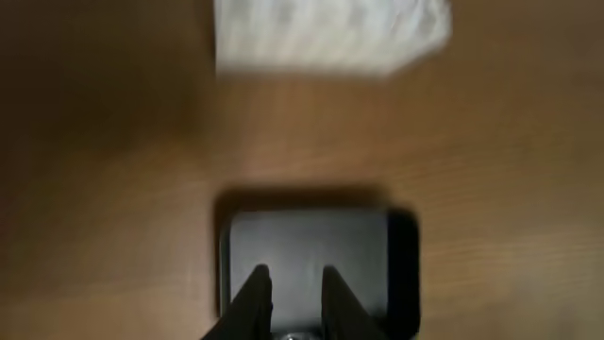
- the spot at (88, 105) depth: 25.7 centimeters
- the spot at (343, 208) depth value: 31.3 centimeters
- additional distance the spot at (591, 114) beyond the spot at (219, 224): 13.9 centimeters
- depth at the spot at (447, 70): 35.8 centimeters
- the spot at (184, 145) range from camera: 27.7 centimeters
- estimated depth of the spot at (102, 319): 25.4 centimeters
